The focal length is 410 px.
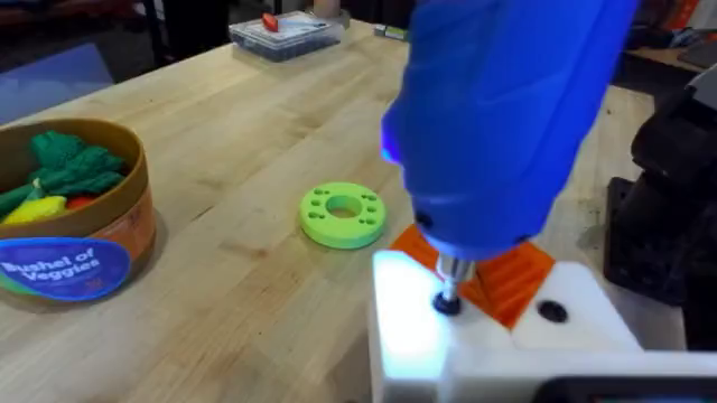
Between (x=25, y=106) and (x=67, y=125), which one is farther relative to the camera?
(x=25, y=106)

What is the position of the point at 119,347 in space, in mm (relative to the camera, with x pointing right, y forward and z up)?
(-172, 298, -104)

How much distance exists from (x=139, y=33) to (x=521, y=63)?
3733 millimetres

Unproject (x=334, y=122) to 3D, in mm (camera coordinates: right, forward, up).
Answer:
(-31, 594, 121)

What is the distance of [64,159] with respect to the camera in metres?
0.314

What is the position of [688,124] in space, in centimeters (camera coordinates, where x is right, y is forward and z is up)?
(27.3, 33.4, 6.6)

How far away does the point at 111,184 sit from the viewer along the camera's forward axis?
1.025ft

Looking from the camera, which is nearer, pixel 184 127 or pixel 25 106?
pixel 184 127

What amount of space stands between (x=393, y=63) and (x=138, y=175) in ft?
2.005

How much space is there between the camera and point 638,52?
1.501m

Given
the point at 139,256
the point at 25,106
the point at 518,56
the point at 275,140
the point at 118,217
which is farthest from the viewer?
the point at 25,106

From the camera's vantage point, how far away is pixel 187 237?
38.9 centimetres

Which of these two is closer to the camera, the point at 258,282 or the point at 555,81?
the point at 555,81

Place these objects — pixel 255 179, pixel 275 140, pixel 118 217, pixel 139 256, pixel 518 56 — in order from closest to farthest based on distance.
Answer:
pixel 518 56 < pixel 118 217 < pixel 139 256 < pixel 255 179 < pixel 275 140

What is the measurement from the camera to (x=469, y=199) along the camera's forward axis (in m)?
0.093

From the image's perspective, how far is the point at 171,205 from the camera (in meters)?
0.423

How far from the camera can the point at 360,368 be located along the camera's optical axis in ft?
0.994

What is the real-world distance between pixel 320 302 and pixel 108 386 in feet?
0.524

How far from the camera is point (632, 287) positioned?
1.272 ft

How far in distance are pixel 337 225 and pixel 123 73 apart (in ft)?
8.993

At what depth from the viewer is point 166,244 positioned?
1.246 ft

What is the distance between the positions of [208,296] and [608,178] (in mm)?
515

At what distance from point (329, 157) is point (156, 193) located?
20.5 centimetres
